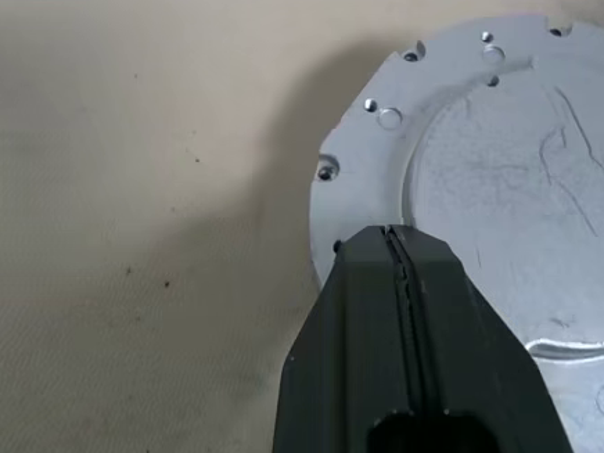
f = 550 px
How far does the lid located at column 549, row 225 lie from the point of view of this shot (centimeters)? Roughly 10.2 centimeters.
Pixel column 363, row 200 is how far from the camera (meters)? Roughly 0.106 meters.
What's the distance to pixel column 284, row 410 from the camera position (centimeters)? Roughly 6.2 centimeters.
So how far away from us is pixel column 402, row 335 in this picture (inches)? Roughly 2.6 inches.
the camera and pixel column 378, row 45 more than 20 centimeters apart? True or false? False.
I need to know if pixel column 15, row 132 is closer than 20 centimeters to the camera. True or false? True.
